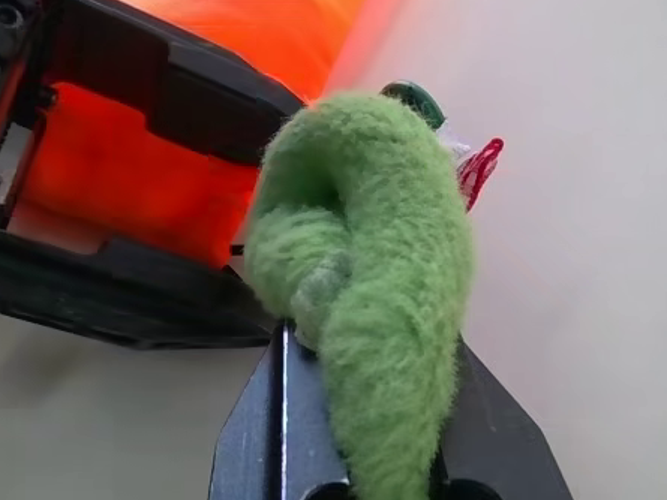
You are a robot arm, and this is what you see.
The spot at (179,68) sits 12 cm from the camera.
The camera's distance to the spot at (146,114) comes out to 13 cm.
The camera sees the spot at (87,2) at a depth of 11 cm.
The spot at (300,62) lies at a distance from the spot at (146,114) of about 5 cm.
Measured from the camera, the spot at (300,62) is 17 cm away.
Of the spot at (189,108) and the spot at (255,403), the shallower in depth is the spot at (255,403).
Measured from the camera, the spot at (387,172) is 7 cm away.
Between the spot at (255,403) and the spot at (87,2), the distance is 9 cm.
